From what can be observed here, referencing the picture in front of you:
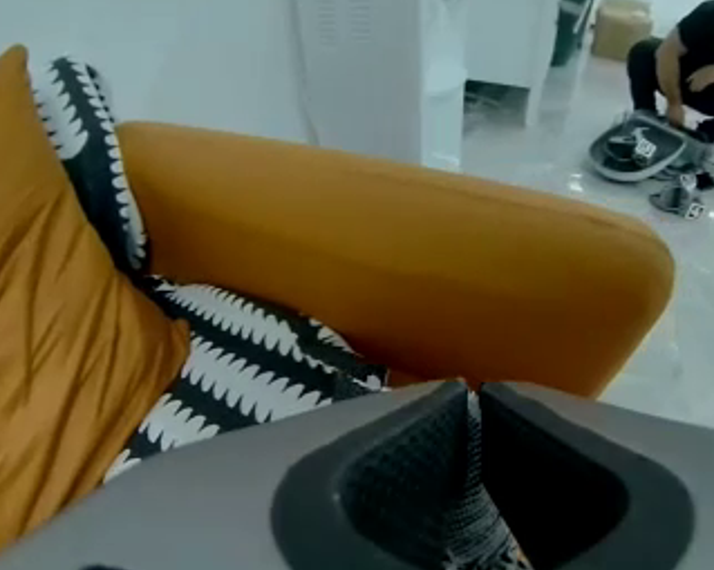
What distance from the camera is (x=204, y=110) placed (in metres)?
0.563

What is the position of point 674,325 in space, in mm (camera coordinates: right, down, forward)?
(767, 144, 608)

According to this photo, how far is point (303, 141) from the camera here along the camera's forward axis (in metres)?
0.788

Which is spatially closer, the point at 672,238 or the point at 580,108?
the point at 672,238

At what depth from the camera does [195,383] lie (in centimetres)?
34.3

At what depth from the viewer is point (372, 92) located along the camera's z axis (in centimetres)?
61.6

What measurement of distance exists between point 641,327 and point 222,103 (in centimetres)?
70.3

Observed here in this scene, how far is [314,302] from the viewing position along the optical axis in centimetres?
32.8

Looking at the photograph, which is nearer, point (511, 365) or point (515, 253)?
point (515, 253)

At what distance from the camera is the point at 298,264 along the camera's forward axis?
29.9 centimetres

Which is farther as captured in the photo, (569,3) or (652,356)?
(569,3)

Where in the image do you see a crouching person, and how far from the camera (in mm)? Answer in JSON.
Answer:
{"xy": [710, 77], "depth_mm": 675}

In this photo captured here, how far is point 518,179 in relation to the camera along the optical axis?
107.4 centimetres

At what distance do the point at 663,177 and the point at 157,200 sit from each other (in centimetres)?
159.4

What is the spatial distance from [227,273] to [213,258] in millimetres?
22

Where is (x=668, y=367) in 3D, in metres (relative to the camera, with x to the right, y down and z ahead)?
(0.674, 0.230, 0.559)

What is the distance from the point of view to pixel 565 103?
1.520 m

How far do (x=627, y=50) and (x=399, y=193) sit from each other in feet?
12.529
